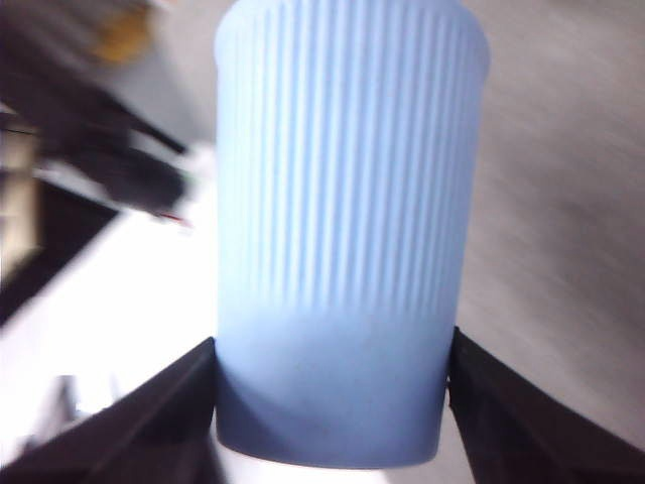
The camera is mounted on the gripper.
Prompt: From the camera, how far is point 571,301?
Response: Approximately 28.5 cm

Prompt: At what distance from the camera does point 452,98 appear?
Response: Approximately 9.9 cm

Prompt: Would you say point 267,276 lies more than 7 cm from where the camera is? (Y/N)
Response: Y

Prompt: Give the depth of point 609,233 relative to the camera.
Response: Approximately 28.8 cm

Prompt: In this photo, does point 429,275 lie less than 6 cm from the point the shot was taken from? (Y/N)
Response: N

